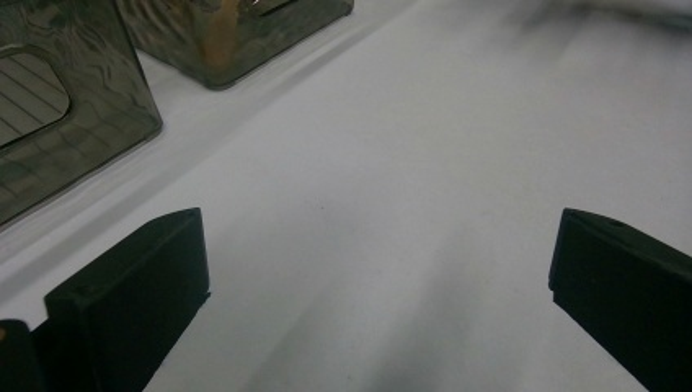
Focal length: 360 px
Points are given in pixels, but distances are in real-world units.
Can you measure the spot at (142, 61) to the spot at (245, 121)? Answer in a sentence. The spot at (142, 61) and the spot at (245, 121) are 3.5 in apart.
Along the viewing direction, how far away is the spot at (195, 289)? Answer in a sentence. Measured from the camera, the spot at (195, 289) is 3.1 in away.
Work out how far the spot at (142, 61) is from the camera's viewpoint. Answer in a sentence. The camera is separated from the spot at (142, 61) by 8.8 in.
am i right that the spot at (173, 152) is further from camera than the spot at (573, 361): yes
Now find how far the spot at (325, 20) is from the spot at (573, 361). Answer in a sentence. The distance of the spot at (573, 361) from the spot at (325, 20) is about 10.1 in.
